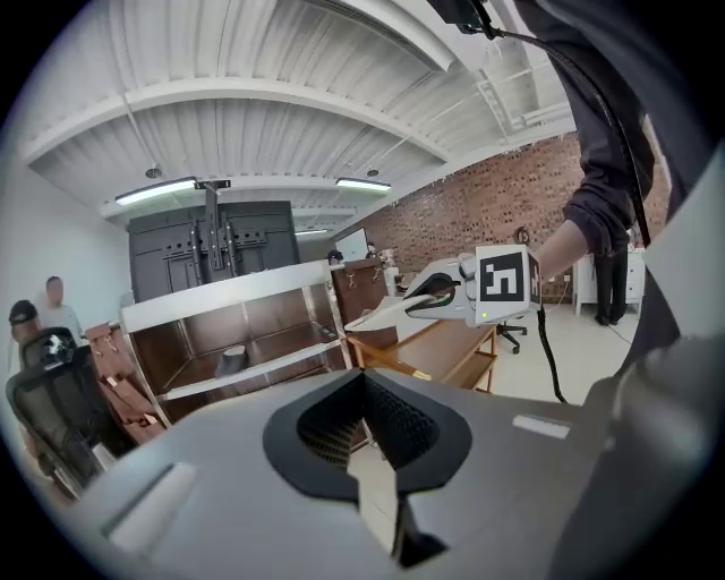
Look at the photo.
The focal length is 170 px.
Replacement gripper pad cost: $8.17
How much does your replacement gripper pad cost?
$8.17
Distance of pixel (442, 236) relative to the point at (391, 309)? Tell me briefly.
The distance is about 3.47 meters.
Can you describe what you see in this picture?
A fisheye view over a gripper shows a person in dark sleeves holding another gripper with a black-and-white marker, with shelves, a wooden table, a large dark screen-like panel and a few people in the room.
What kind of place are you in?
You could call it an indoor workspace with a brick wall and a white ribbed ceiling.
